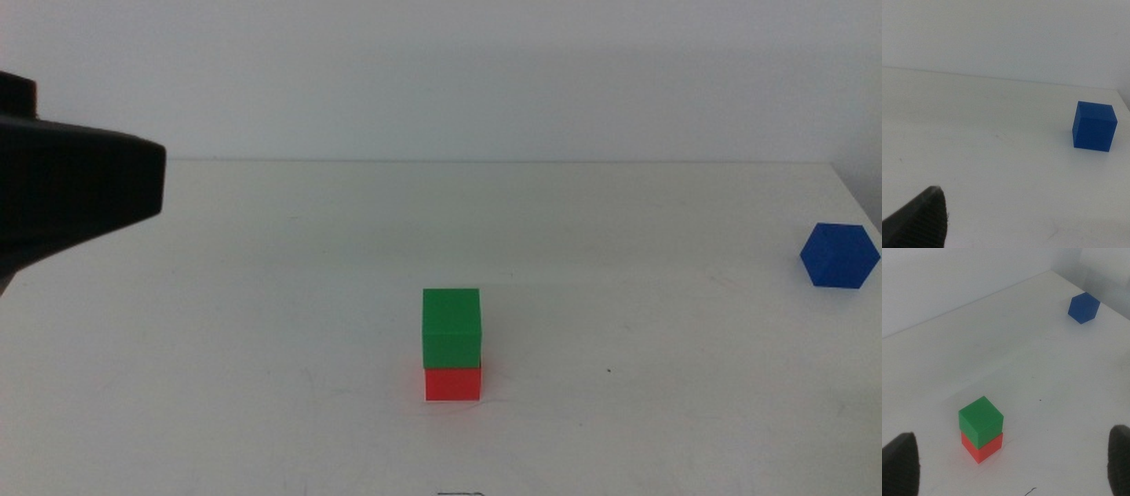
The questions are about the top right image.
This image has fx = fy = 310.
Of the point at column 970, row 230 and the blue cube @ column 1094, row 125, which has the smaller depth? The point at column 970, row 230.
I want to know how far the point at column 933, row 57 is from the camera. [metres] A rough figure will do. 0.65 metres.
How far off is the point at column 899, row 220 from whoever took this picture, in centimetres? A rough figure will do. 9 centimetres.
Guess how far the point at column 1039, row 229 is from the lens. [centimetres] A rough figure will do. 32 centimetres.
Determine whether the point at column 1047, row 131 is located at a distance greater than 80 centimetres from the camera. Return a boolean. False
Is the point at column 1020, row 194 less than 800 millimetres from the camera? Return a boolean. True
